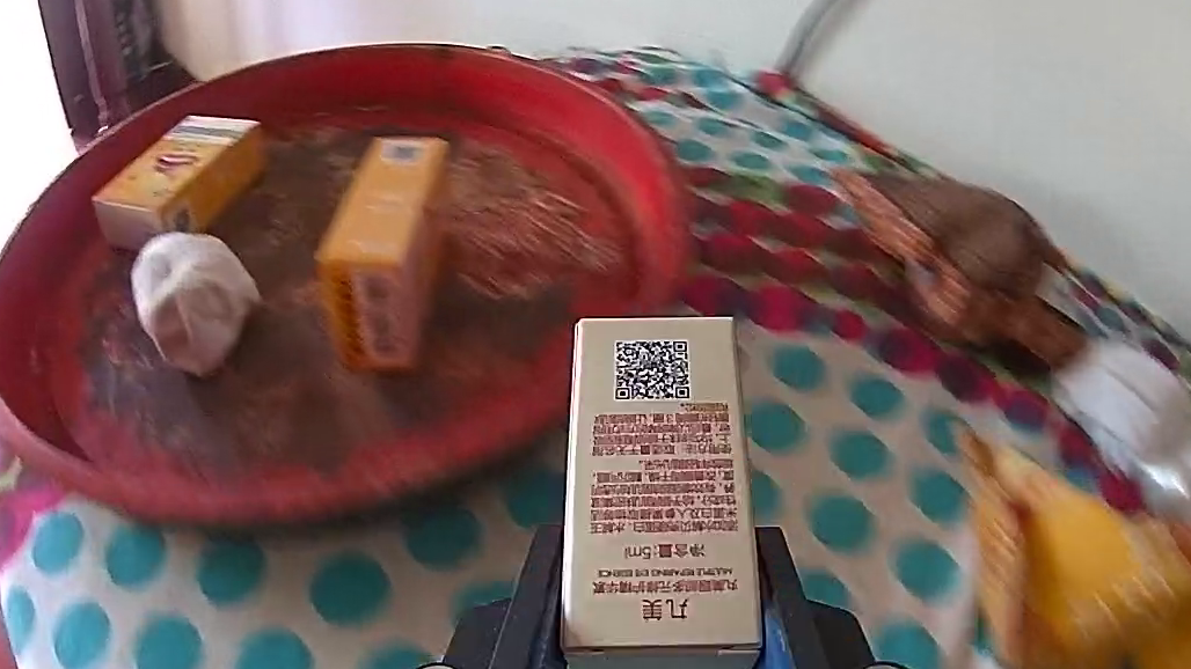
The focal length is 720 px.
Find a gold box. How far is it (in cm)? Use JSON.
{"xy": [660, 485], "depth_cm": 10.8}
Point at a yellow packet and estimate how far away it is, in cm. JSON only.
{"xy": [1089, 589], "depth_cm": 15.9}
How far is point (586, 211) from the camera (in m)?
0.34
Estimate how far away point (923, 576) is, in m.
0.22
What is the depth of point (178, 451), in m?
0.21
